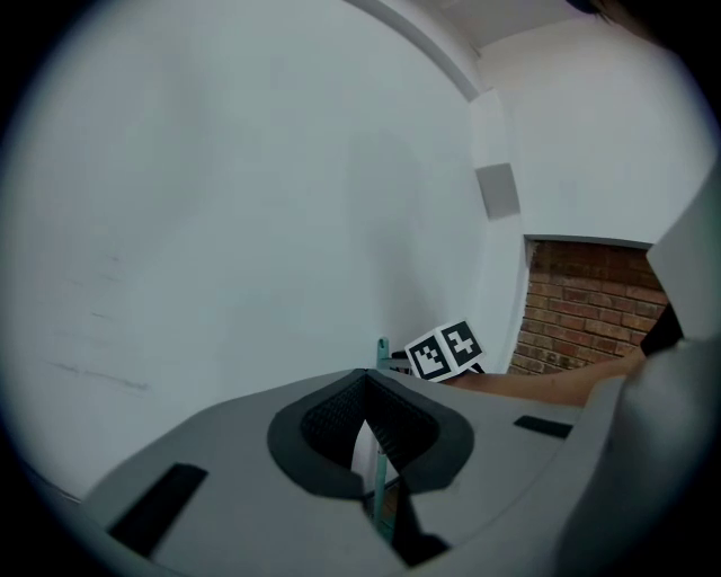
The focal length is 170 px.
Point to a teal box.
not found
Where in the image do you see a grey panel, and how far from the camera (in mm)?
(498, 188), 494 mm
